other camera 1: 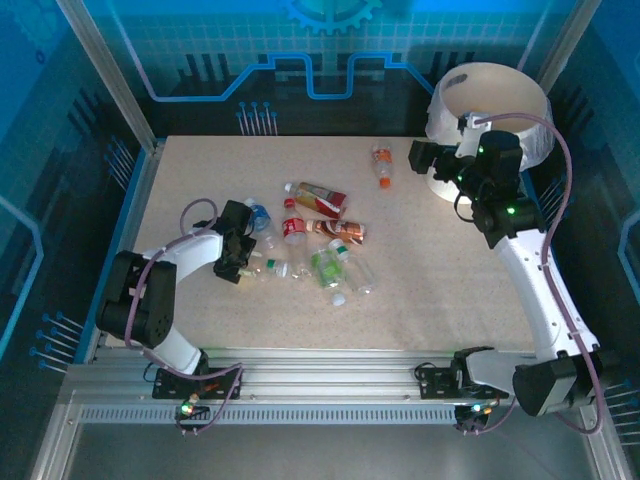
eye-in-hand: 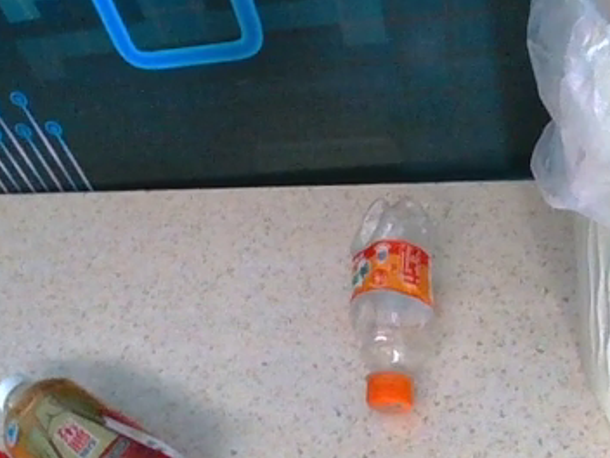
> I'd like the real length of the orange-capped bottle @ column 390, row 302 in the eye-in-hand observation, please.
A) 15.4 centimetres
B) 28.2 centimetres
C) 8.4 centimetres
A) 15.4 centimetres
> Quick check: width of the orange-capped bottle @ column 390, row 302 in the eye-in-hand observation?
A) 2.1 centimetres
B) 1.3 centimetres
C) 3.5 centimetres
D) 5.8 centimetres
D) 5.8 centimetres
